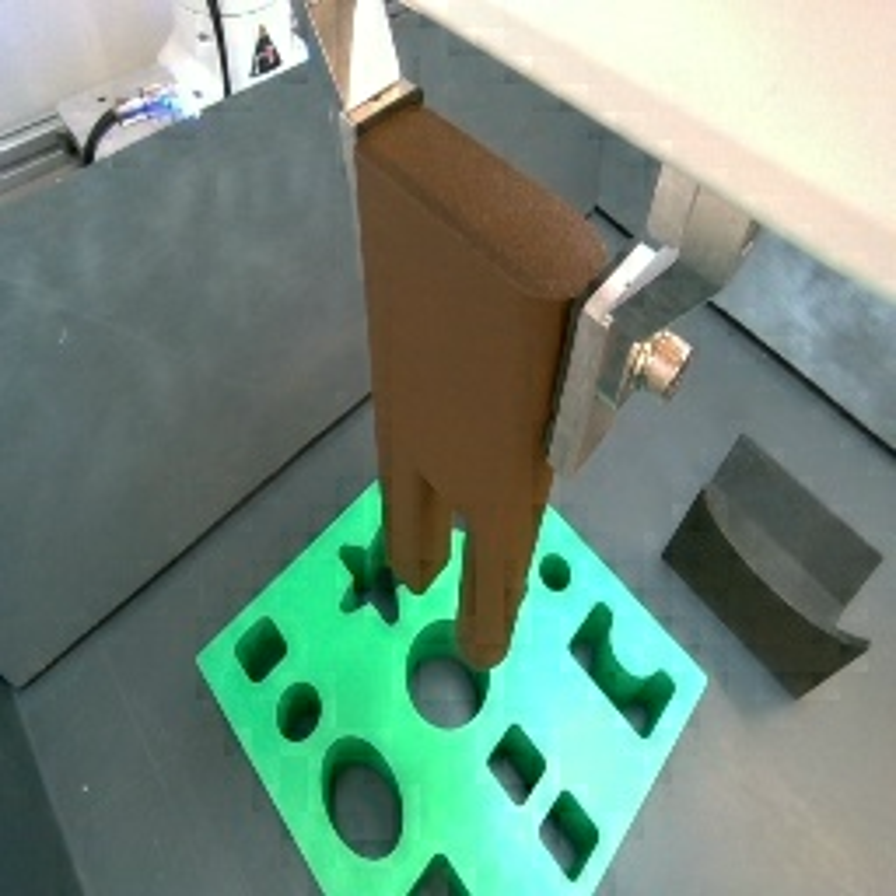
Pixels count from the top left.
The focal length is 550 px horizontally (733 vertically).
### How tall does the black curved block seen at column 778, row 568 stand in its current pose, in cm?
6.4 cm

